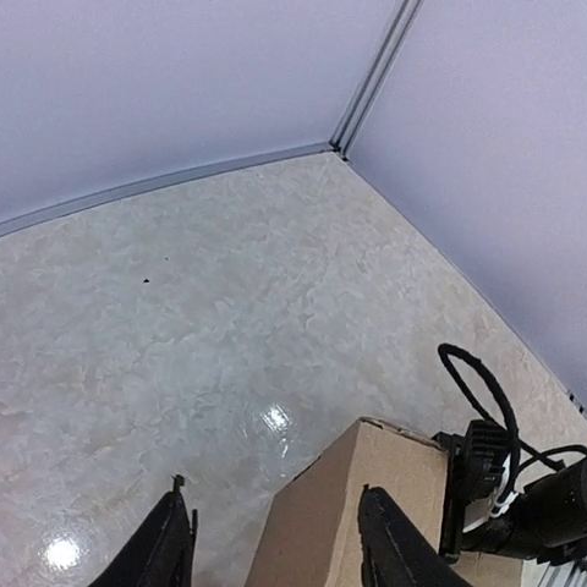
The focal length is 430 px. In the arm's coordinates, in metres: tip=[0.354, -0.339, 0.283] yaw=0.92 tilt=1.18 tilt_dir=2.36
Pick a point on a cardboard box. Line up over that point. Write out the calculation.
Cardboard box: at (310, 544)
Spot straight below the gripper: (168, 570)
Offset right in the picture ≈ 0.066 m
Offset up in the picture ≈ 0.010 m
Picture right, in the arm's axes = (cos(yaw), sin(yaw)) = (cos(0.92), sin(0.92)) = (0.606, 0.796)
Picture up, in the arm's axes = (-sin(yaw), cos(yaw)) = (-0.796, 0.606)
Move = offset right × picture right + offset up × picture up = 0.066 × (0.606, 0.796) + 0.010 × (-0.796, 0.606) = (0.032, 0.059) m
New position = tip + move = (0.354, -0.339) + (0.032, 0.059) = (0.386, -0.280) m
Distance to move = √(0.032² + 0.059²) = 0.067 m
Already lined up (within 0.02 m)? 0.067 ≥ 0.02, so no
